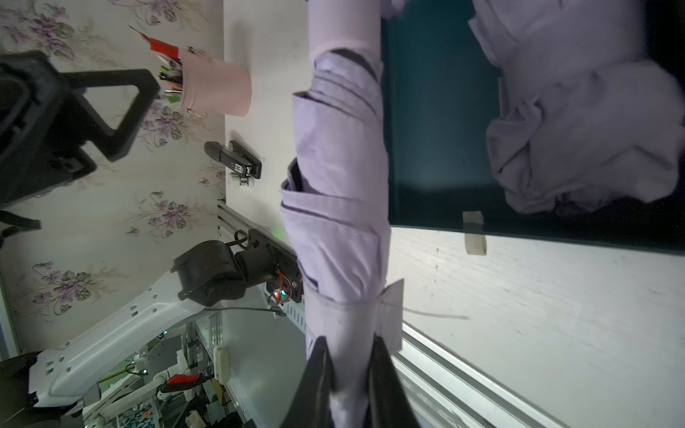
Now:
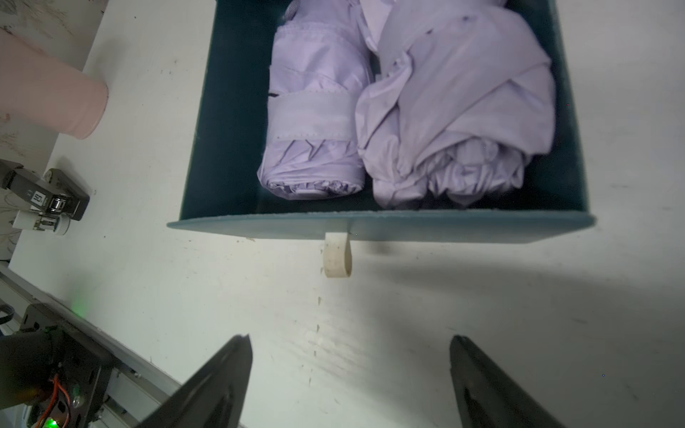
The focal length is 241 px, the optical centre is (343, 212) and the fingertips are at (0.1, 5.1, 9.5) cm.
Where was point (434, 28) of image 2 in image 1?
[562, 82]
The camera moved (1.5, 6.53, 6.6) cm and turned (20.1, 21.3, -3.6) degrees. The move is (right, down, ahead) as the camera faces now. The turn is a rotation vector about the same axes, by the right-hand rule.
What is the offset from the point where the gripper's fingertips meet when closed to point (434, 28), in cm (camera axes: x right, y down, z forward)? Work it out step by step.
Same point in image 1: (562, 82)
Lens distortion: small
With the camera's turn undone = (562, 82) rotated by (-20.1, -21.3, 3.6) degrees = (427, 200)
Parallax in y = 200 − 28 = 172 px
Pixels from centre = 200 − 212 = -12 px
Depth = (focal length × move down − pixels from centre × move ahead) / parallax = (241 × 6.53 − (-12) × 6.6) / 172 = (1573.73 − (-79.2)) / 172 = 1652.93 / 172 = 9.6 cm
Right of the camera ≈ 3.6 cm
Down from the camera ≈ -6.9 cm
From the fingertips = (right, down, depth) − fingertips = (3.6, -6.9, 9.6) − (0.1, 5.1, 9.5) = (3.5, -12.0, 0.1) cm
Would the fingertips close on that exact spot? no
